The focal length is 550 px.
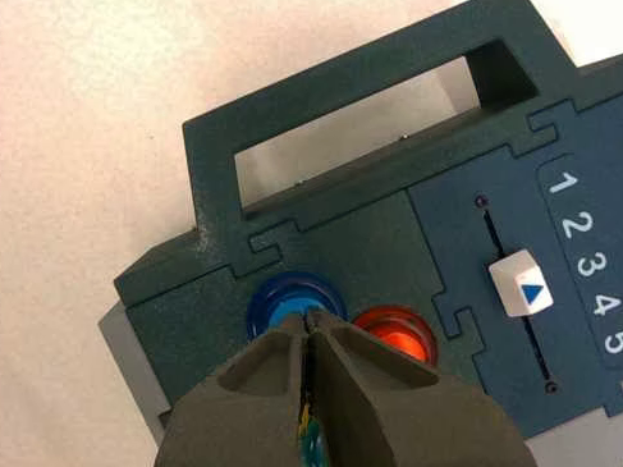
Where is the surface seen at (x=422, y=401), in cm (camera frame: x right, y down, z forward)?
(1.7, 2.6, 8.5)

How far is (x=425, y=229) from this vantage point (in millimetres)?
182

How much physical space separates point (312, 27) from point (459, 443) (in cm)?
22.2

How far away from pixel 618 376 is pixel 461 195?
87mm

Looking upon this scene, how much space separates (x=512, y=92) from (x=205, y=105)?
0.13 m

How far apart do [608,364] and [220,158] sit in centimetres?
15.1

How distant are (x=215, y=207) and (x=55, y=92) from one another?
0.13 m

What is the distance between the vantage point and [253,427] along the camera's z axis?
0.248ft

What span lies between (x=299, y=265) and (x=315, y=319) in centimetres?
5.0

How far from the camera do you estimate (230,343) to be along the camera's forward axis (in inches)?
7.02

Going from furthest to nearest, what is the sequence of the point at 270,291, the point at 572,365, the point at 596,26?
the point at 596,26, the point at 572,365, the point at 270,291

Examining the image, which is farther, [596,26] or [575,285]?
[596,26]

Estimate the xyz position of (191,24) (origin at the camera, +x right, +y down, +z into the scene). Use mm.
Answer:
(-56, -97, 249)

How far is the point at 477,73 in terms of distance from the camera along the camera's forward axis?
209 millimetres

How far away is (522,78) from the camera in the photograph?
186mm

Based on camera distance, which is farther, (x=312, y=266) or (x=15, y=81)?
(x=15, y=81)

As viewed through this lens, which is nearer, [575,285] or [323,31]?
[575,285]

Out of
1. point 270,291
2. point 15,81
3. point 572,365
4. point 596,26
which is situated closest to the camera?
point 270,291

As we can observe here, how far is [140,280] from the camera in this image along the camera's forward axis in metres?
0.17

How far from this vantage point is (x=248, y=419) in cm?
7.8

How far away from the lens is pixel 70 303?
0.837ft

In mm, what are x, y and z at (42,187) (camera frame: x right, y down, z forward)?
(-127, -22, 248)

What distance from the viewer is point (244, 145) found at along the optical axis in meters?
0.17
